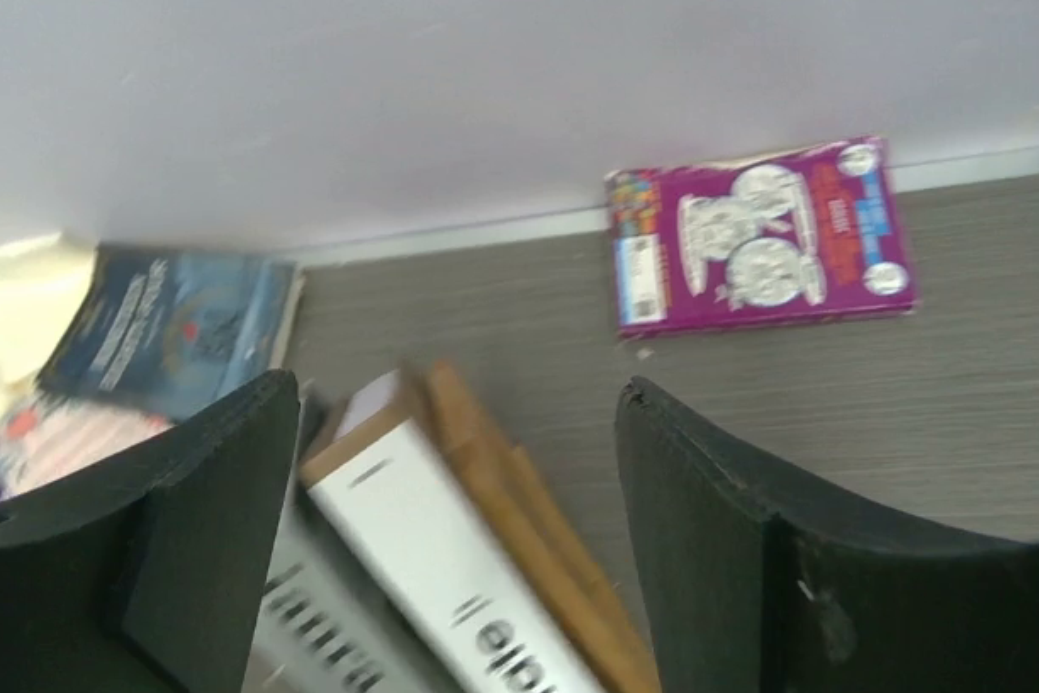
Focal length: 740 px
Prompt: As seen in the photo, which lies farther from the camera: the purple book near (758, 238) or the white book near (387, 495)?
Response: the purple book

Prompt: How long is the purple book near (758, 238) in actual size?
Response: 19.3 cm

